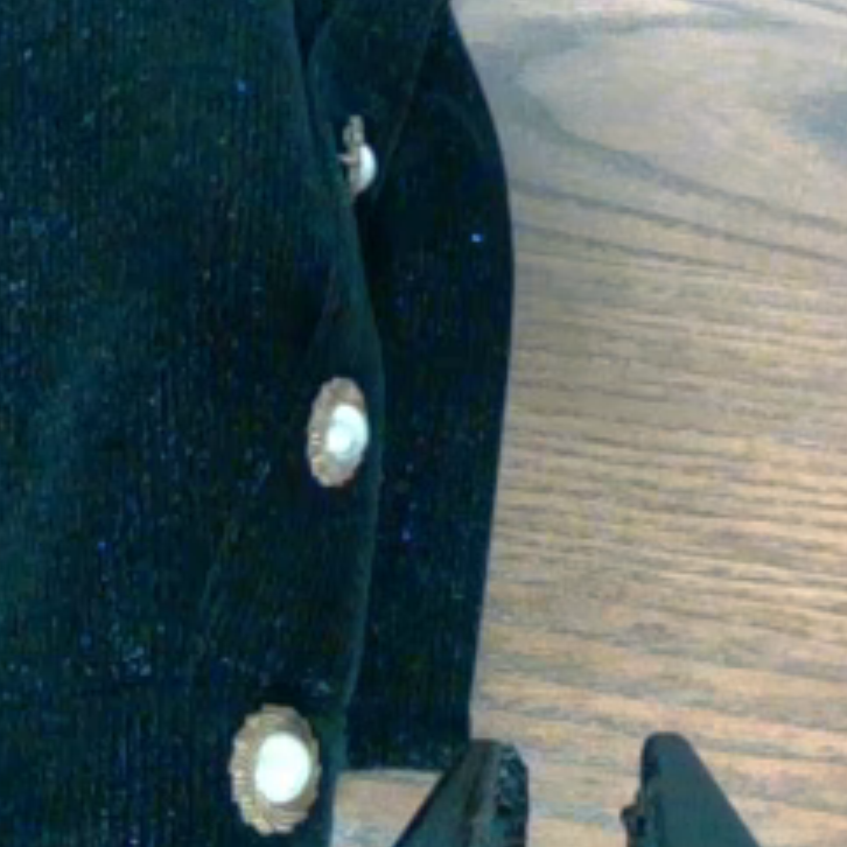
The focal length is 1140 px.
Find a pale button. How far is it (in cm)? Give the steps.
Pixel: (341, 407)
Endpoints: (339, 379), (339, 484)
Apparent size = 484 - 379 = 105 px
Physical size: about 2.3 cm
Depth = focal length * physical size / apparent size = 1140 * 2.3 / 105 = 25.0 cm
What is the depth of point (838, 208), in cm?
36.7
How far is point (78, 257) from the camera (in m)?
0.25
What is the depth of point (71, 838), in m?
0.22
